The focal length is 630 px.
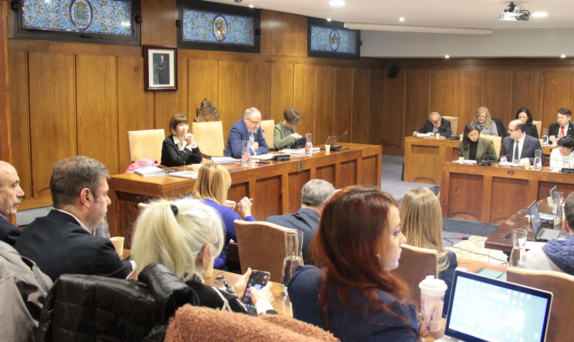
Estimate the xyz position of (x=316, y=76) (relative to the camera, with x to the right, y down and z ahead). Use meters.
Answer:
(0.49, -1.55, 10.35)

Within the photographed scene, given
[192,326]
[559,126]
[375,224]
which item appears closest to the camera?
[192,326]

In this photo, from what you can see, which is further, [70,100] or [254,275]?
[70,100]

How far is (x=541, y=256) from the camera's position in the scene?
2.70 m

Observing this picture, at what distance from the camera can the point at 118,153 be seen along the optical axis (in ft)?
23.4

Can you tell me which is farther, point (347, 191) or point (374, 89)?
point (374, 89)

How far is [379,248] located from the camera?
4.95ft

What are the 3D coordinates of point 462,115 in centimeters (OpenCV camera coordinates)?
(341, -107, 1208)

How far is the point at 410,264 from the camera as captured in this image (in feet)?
9.05

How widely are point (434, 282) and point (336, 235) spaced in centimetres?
82

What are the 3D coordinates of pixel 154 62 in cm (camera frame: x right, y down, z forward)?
(-155, -127, 740)

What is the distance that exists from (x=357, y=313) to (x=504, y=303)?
0.88 meters

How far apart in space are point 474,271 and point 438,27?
793 centimetres

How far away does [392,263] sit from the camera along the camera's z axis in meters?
1.56

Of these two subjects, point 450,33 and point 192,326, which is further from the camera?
point 450,33

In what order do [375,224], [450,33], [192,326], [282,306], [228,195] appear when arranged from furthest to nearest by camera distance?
1. [450,33]
2. [228,195]
3. [282,306]
4. [375,224]
5. [192,326]

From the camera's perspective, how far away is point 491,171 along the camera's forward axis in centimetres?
667

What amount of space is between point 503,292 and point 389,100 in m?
10.9

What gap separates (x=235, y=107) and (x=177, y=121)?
2673mm

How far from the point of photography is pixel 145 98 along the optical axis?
7357mm

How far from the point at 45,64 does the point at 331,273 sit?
5.53 metres

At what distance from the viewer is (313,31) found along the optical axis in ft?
33.4

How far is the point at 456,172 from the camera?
694 centimetres
